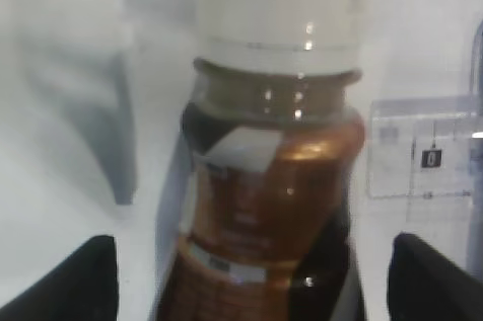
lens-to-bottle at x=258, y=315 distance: 10 cm.
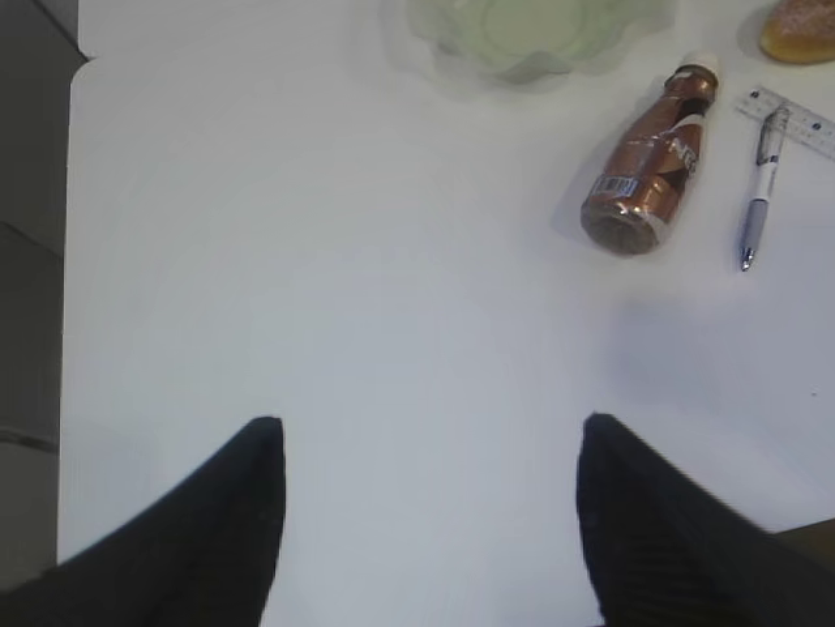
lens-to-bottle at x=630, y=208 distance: 42 cm.
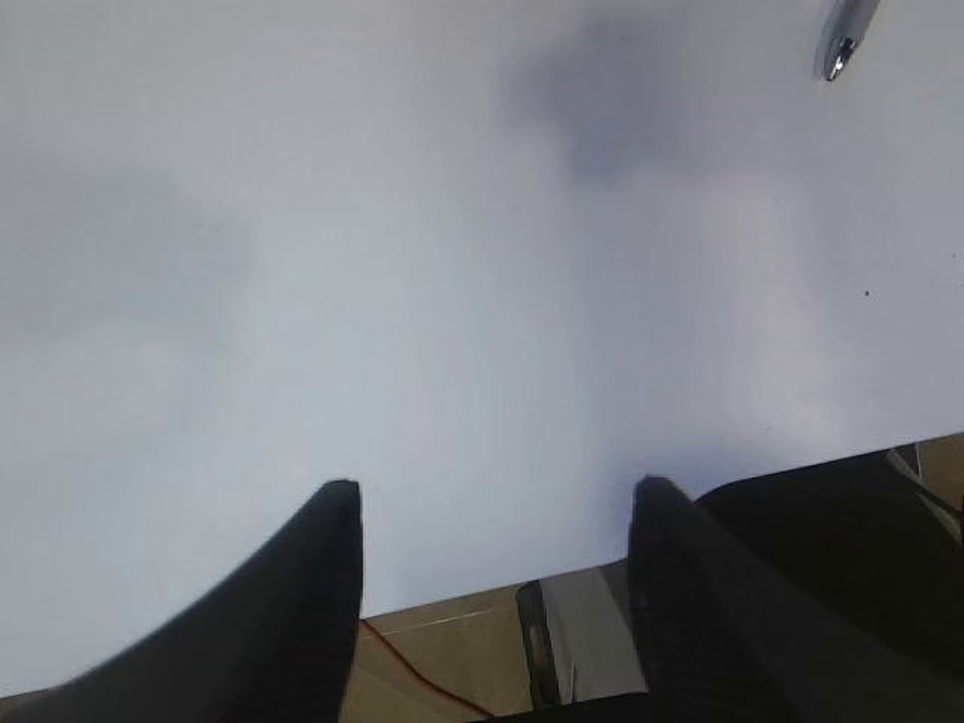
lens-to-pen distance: 30 cm.
